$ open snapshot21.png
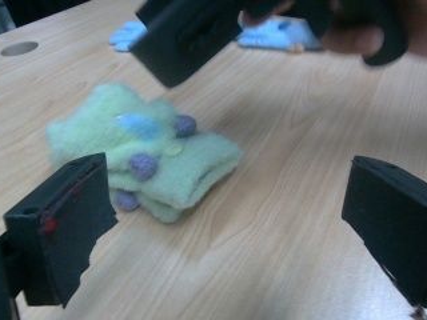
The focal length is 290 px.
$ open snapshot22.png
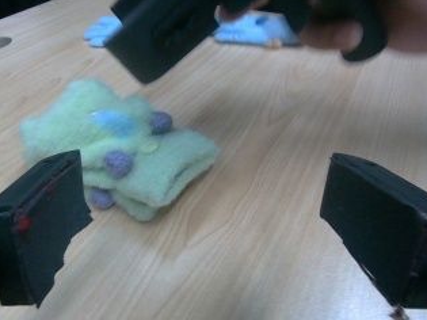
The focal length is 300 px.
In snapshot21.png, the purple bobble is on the left.
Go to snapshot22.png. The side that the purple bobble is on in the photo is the left.
